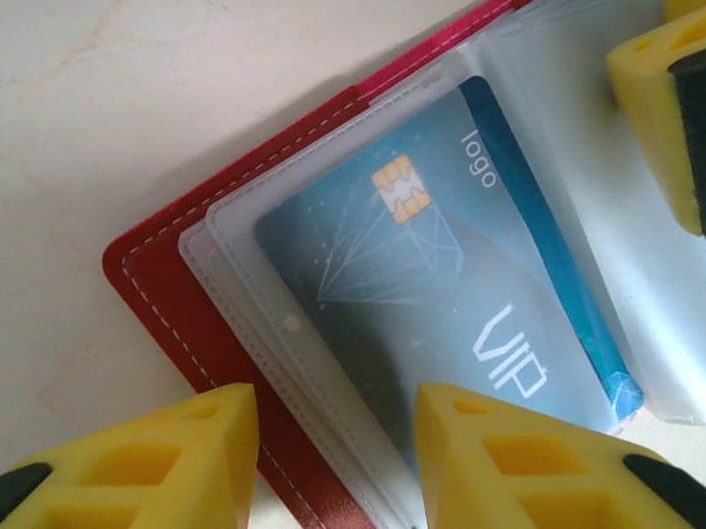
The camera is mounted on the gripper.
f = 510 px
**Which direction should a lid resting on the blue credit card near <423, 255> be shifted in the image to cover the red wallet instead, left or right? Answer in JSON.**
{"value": "left"}

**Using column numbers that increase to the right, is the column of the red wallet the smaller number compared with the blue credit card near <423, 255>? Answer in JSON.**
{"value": "yes"}

